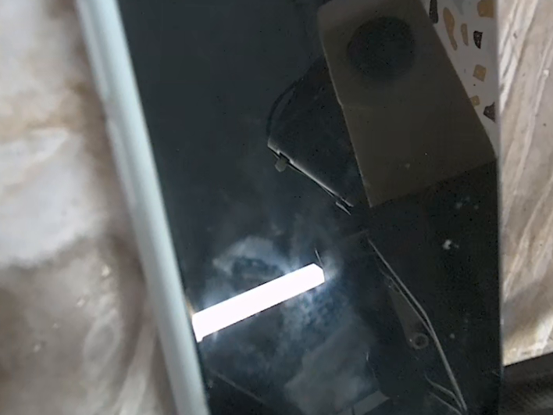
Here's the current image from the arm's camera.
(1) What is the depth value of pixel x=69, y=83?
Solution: 2.8 inches
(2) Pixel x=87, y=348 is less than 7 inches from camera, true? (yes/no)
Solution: yes
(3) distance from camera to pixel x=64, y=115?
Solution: 2.8 inches
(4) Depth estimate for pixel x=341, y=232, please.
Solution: 3.8 inches
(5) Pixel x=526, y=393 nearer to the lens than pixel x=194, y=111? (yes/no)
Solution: no
